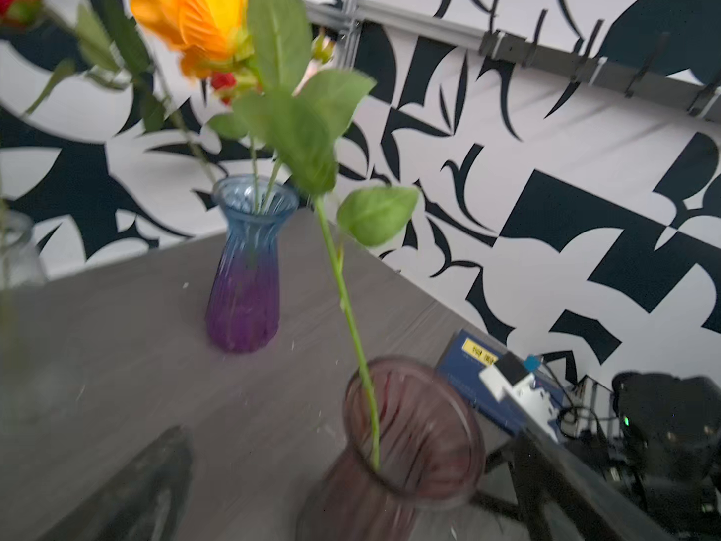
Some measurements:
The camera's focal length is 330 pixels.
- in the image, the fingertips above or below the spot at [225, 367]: below
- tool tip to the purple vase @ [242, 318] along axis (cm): 31.4
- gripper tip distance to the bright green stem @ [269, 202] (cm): 36.4
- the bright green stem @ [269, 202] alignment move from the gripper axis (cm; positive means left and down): 9.6, 4.4
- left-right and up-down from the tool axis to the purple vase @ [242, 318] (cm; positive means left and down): 14.1, 18.7
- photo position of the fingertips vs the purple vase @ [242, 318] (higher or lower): lower
